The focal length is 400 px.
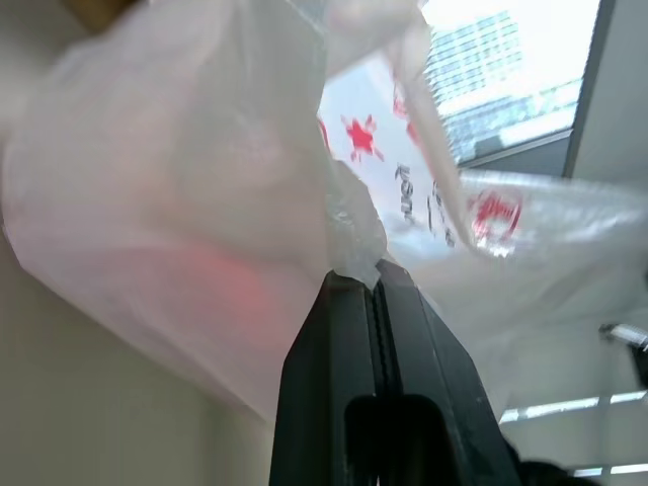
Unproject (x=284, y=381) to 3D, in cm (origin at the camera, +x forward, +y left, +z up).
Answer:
(6.7, 0.7, -2.3)

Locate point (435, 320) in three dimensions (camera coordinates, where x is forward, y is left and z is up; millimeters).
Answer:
(75, -21, -14)

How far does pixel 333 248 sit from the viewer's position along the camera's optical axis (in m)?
0.083

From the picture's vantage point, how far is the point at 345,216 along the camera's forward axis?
0.085 metres

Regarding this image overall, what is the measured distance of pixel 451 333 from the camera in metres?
0.073

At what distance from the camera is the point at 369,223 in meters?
0.086

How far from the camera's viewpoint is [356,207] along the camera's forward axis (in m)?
0.086

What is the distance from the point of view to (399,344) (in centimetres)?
6.5

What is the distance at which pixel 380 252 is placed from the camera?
84 mm

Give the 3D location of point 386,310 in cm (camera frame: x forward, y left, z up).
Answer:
(7.2, -1.1, -1.2)

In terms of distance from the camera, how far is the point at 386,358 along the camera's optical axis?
0.065 m

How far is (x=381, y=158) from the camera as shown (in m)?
0.202
